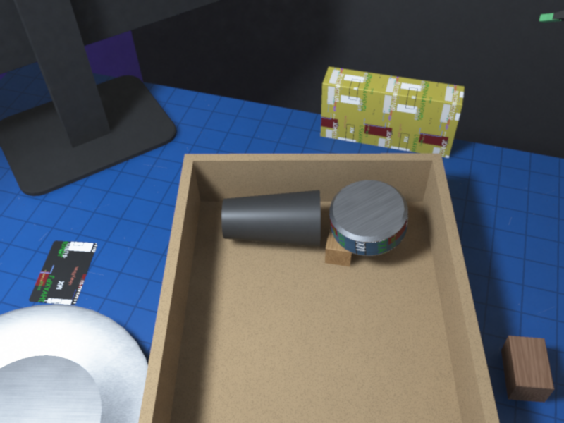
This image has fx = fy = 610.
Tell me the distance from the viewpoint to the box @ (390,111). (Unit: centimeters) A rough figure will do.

78 centimetres

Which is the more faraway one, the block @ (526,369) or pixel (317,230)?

pixel (317,230)

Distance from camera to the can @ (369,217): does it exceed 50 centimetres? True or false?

true

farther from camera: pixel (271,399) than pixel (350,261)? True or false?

false

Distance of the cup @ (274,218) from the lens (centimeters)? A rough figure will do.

67 centimetres

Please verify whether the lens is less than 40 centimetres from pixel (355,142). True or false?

false

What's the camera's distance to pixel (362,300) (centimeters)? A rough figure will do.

67 centimetres

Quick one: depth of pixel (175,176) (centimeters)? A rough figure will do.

80 centimetres

